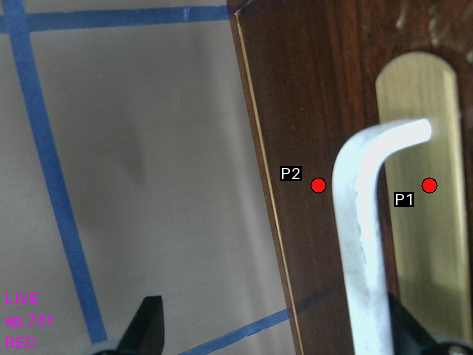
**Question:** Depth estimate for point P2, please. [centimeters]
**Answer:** 20

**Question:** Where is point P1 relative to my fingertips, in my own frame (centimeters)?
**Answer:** right 5, then up 6, then back 3

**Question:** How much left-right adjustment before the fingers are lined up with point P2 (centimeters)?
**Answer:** right 3

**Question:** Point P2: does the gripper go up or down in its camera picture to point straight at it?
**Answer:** up

